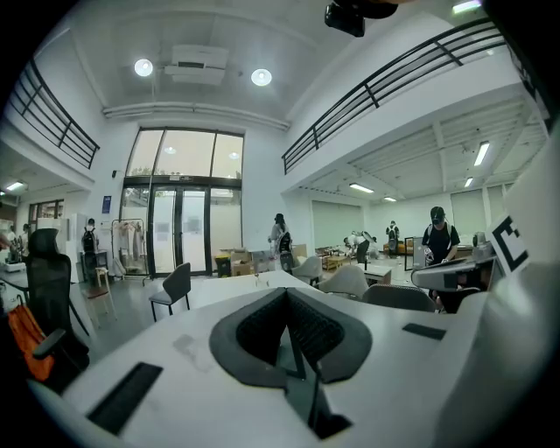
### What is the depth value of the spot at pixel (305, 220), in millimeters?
4309 millimeters.

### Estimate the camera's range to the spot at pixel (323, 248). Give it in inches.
183.0 inches.

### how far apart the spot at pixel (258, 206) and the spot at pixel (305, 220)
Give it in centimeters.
162.3 centimeters.

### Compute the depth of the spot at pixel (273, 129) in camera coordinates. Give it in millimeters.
3987 millimeters.

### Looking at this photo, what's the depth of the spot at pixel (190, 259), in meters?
2.868 meters.

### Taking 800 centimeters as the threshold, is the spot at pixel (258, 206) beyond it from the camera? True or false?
False.

